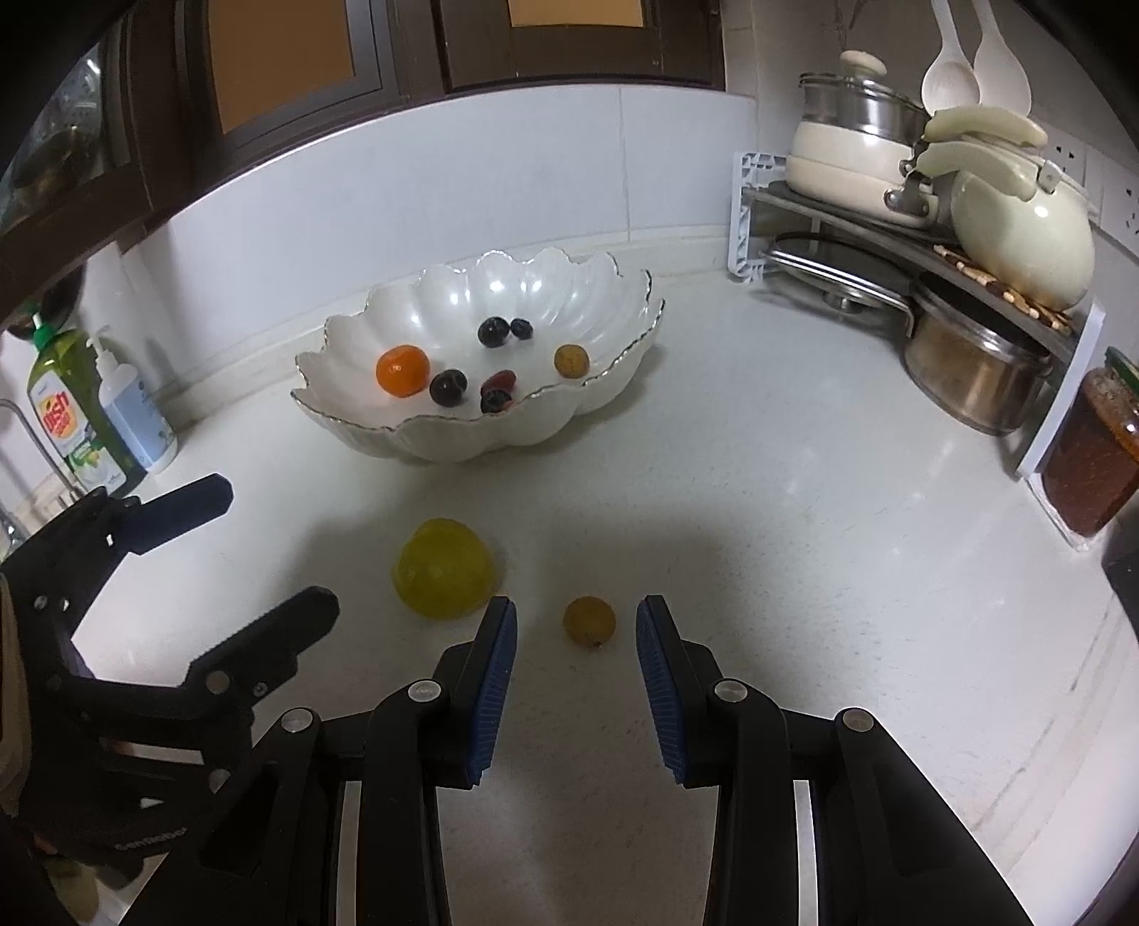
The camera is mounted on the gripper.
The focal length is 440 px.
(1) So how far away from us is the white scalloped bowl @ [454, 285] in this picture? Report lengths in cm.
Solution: around 38.7 cm
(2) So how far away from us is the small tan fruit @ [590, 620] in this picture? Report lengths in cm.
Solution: around 18.1 cm
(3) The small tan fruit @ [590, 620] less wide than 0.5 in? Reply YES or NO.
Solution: NO
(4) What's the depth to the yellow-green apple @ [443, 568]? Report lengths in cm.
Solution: around 17.8 cm
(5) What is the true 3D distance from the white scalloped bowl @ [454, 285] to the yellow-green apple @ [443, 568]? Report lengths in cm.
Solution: around 31.9 cm
